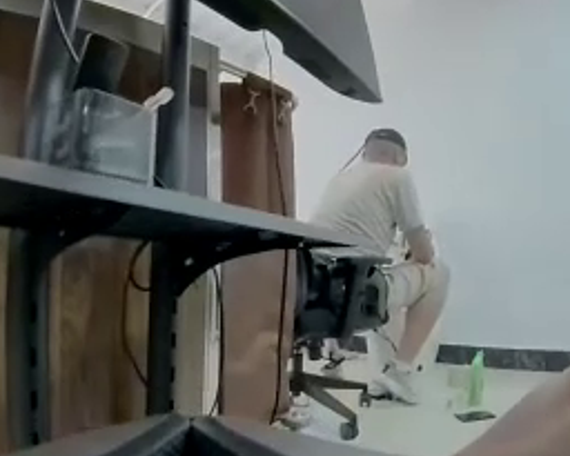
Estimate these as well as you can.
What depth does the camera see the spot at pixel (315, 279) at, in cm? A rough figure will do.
~129 cm.
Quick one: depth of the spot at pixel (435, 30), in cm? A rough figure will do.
~252 cm.
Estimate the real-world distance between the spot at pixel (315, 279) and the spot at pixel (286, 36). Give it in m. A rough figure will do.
~0.88 m.
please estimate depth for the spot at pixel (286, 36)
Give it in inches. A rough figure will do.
~25 in.
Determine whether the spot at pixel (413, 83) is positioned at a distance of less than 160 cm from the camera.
No.
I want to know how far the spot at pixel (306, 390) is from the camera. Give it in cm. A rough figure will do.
~131 cm.
